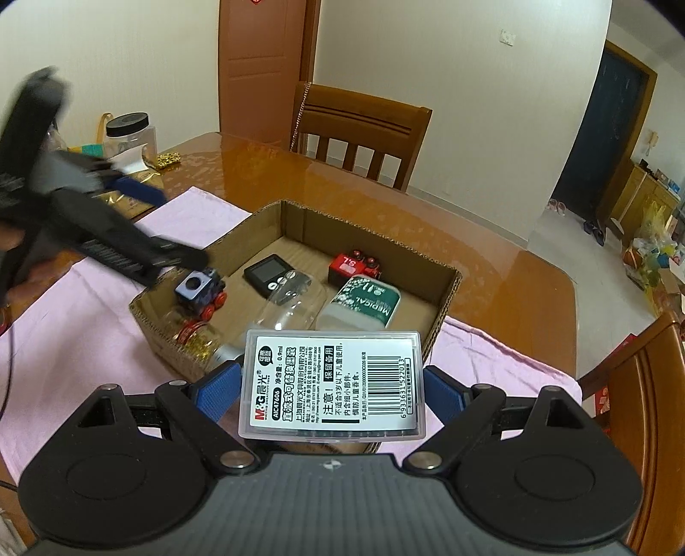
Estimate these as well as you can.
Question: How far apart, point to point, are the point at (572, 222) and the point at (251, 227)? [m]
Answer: 3.24 m

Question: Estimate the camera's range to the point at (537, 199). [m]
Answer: 1.64 m

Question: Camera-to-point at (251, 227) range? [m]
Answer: 0.38 m

